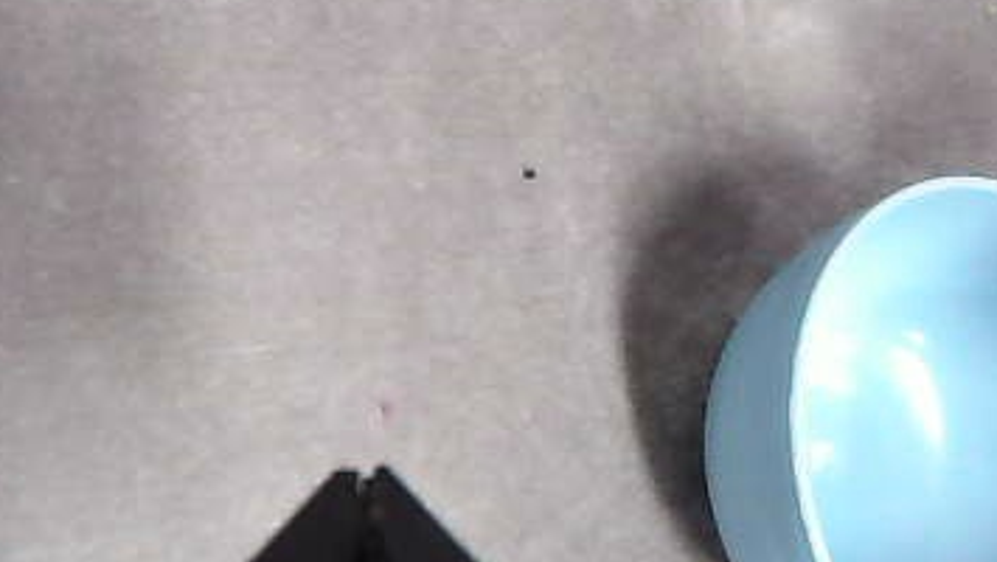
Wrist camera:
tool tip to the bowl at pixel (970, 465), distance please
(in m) roughly 0.246 m
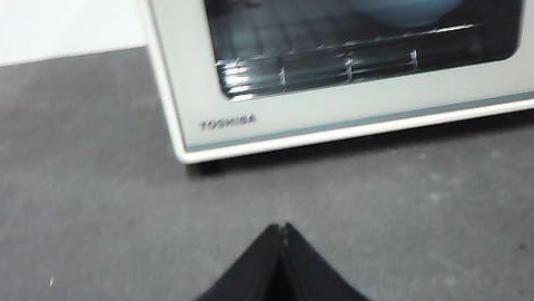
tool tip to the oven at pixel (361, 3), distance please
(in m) roughly 0.253 m
